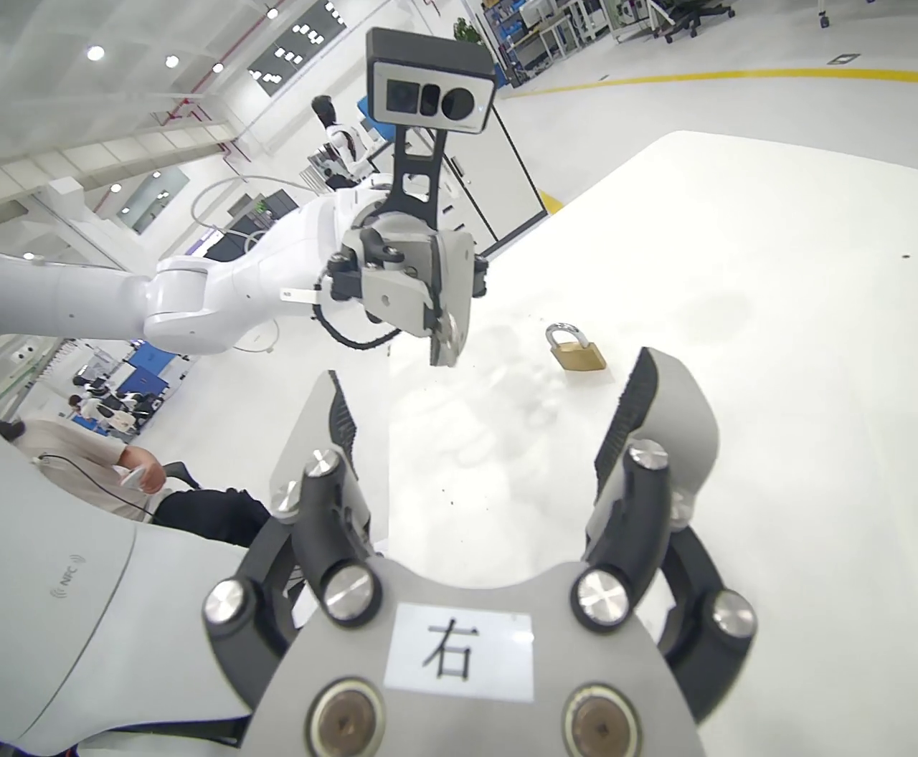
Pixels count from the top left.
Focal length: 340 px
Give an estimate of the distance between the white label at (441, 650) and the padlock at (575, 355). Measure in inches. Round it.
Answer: 11
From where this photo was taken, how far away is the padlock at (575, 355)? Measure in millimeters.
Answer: 322
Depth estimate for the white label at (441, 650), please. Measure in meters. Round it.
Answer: 0.06
